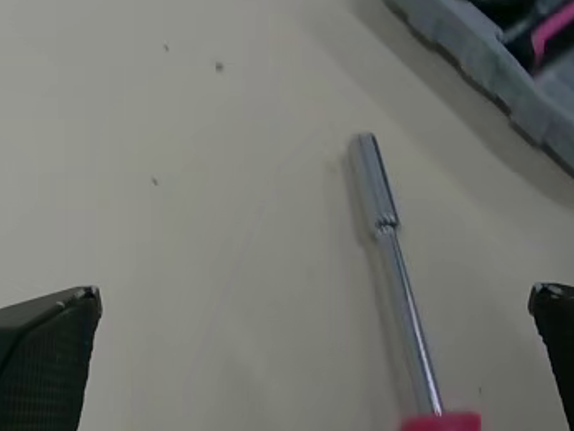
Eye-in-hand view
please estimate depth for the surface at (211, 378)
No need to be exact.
15 cm
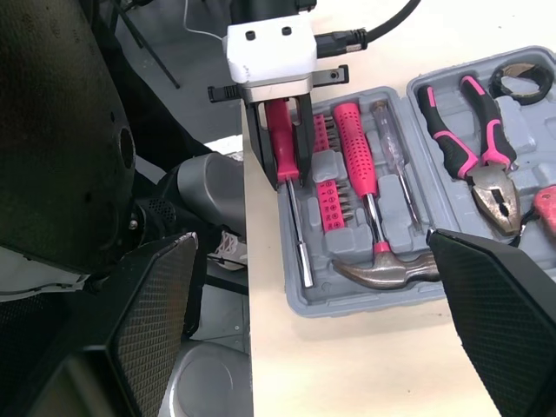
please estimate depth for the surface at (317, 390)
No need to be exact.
23 cm
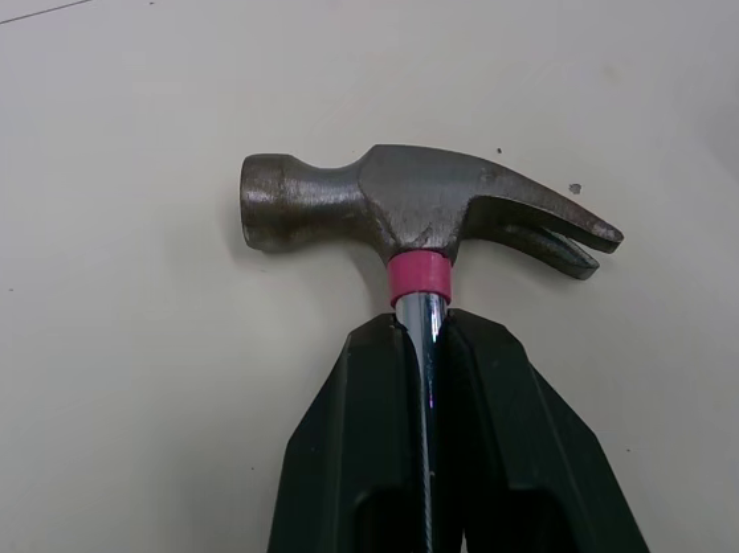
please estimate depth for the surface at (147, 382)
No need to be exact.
10 cm
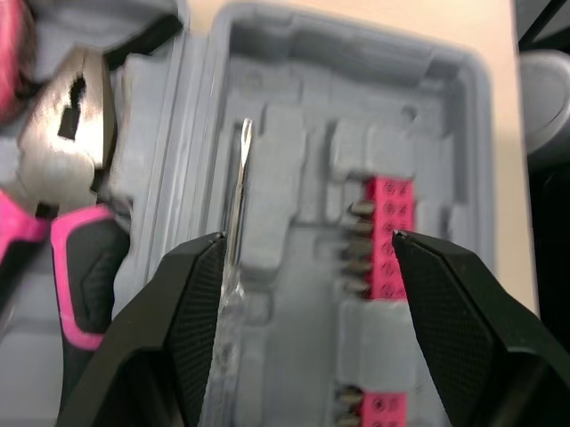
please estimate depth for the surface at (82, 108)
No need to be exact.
12 cm
